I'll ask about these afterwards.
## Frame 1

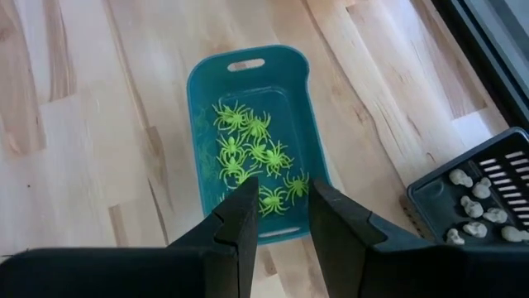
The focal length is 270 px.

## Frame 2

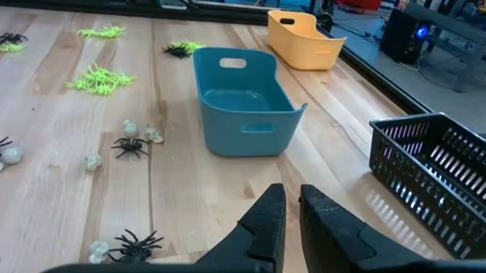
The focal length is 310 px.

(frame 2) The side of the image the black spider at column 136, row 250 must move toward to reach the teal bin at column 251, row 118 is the right.
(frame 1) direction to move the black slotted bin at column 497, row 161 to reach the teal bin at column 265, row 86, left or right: left
